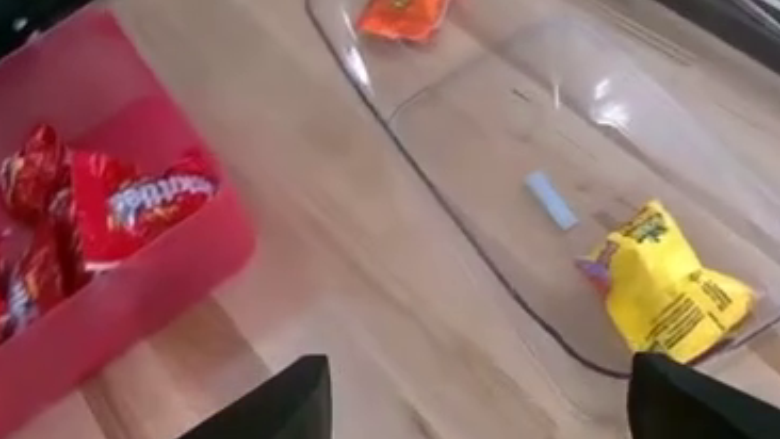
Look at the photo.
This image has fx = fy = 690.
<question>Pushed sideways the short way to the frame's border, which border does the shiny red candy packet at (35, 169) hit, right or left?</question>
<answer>Left.</answer>
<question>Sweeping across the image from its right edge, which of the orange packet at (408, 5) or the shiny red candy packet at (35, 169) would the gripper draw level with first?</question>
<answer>The orange packet.</answer>
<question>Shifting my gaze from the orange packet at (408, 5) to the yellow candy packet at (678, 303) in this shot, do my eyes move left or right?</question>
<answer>Right.</answer>
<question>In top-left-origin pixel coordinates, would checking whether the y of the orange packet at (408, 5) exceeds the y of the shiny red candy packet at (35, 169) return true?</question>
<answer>No.</answer>
